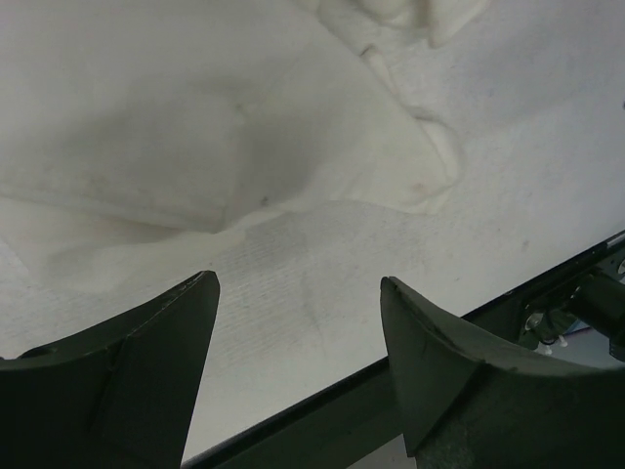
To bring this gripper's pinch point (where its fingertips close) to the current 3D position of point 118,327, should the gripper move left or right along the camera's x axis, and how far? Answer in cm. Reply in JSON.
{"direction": "left", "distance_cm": 4.0}

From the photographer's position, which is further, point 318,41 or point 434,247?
point 434,247

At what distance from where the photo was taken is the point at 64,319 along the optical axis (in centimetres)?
20.9

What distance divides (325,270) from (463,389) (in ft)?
0.688

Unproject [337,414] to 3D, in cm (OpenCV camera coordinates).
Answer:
(2.6, 17.2, 37.5)

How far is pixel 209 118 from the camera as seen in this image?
0.166 metres

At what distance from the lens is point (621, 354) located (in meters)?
0.399

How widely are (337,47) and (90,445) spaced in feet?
0.550

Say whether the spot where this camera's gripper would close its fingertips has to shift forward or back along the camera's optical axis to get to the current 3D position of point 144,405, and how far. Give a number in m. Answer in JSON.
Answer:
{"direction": "back", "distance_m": 0.062}

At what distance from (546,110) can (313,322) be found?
0.246 meters

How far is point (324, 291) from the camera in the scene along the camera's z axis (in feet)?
0.941

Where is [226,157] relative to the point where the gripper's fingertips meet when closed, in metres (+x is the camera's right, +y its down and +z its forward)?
(-0.034, -0.055, 0.029)

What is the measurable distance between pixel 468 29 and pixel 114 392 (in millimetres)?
260

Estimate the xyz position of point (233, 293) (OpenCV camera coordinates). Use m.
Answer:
(-0.050, 0.036, 0.251)

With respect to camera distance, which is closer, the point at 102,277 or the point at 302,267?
the point at 102,277

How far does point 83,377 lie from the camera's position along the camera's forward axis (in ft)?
0.211

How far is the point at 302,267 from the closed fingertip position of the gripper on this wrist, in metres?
0.116

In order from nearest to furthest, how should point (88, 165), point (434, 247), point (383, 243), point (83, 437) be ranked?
point (83, 437), point (88, 165), point (383, 243), point (434, 247)

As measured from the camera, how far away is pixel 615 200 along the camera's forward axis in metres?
0.417

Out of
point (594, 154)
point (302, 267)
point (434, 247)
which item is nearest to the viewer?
point (302, 267)

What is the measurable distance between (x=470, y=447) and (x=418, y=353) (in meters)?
0.029

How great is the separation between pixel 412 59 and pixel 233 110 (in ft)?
0.393

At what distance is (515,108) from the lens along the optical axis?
0.281 m

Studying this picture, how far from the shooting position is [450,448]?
2.96 inches

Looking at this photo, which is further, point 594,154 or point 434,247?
point 594,154

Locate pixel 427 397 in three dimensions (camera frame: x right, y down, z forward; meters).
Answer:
(0.027, 0.037, 0.089)

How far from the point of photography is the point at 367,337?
13.28 inches
